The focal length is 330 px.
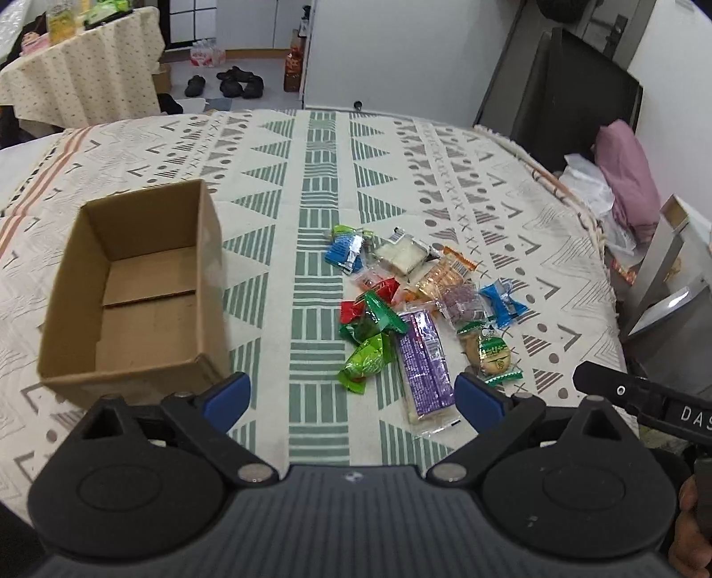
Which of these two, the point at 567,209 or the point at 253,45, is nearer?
the point at 567,209

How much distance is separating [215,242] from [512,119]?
1.43 meters

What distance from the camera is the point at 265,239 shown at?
38.5cm

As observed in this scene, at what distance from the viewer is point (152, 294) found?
0.30 m

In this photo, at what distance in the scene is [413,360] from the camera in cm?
30.0

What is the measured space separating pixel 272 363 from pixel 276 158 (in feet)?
1.17

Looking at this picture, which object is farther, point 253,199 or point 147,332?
point 253,199

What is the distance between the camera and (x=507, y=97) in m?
1.20

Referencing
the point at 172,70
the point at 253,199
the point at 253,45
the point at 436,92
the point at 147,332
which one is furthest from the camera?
the point at 253,45

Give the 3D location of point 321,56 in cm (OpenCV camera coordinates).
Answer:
(-14.3, -110.1, 122.3)

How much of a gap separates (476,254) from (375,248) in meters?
0.14

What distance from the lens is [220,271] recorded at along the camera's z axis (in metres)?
0.31

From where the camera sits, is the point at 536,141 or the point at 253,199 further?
the point at 536,141

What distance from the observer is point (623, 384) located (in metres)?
0.12

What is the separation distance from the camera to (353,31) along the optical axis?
3.659 ft

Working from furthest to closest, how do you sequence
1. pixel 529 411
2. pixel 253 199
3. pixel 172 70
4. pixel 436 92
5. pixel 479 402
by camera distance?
pixel 172 70 → pixel 436 92 → pixel 253 199 → pixel 479 402 → pixel 529 411

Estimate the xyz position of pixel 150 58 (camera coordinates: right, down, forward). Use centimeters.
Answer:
(-61.0, -71.6, 65.7)

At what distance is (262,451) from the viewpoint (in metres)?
0.25

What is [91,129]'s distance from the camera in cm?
50.4

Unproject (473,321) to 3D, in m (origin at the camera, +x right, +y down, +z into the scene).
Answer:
(0.126, 0.026, 0.331)

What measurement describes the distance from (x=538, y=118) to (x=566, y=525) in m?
0.81

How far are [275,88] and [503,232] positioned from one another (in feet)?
5.82

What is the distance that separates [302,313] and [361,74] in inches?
56.71
